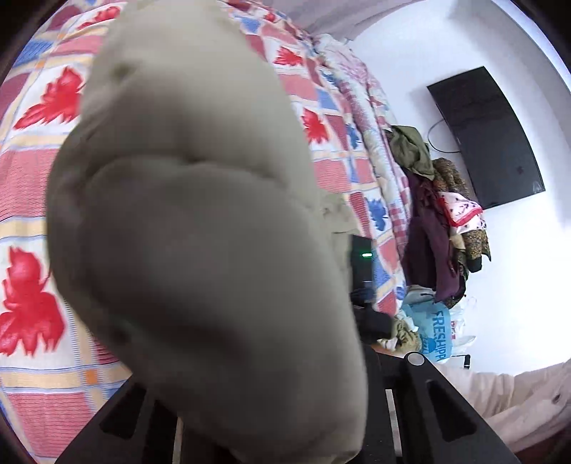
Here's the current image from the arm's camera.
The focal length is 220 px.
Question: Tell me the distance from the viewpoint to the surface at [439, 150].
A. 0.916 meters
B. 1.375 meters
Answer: A

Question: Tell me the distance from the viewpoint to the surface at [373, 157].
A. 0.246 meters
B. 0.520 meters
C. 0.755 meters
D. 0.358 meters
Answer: C

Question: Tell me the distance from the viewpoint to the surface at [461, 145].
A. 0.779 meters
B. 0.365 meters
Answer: A

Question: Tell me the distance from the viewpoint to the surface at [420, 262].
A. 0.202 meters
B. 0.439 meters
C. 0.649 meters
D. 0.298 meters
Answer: C

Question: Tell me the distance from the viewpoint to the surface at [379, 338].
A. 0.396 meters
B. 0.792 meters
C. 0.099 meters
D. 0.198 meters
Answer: D

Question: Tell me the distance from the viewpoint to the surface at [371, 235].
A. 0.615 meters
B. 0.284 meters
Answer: A

